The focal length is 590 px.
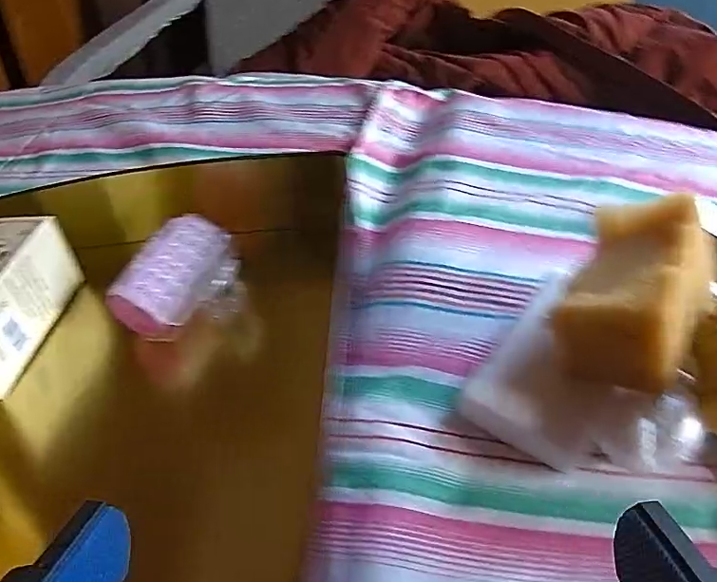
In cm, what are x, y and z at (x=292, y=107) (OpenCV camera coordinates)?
(-5.4, -14.9, 45.8)

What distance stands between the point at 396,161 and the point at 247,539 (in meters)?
0.28

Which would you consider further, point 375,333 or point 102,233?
point 102,233

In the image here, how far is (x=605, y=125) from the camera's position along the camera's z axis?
16.21 inches

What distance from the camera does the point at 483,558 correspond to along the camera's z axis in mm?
194

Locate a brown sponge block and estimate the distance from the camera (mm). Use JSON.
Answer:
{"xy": [640, 296], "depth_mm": 187}

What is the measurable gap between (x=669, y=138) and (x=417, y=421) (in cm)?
32.4

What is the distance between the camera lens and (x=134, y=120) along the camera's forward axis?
1.586 feet

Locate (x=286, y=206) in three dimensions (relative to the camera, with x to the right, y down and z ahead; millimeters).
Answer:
(-39, -46, 316)

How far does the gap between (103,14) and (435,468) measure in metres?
1.52

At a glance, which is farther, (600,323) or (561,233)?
(561,233)

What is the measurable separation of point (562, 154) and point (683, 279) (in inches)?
8.56

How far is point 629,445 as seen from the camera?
0.19 meters

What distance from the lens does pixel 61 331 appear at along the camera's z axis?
11.91 inches

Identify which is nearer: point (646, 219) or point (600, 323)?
point (600, 323)

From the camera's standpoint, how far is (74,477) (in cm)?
23.5

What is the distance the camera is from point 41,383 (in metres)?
0.28

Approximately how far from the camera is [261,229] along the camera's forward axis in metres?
0.33
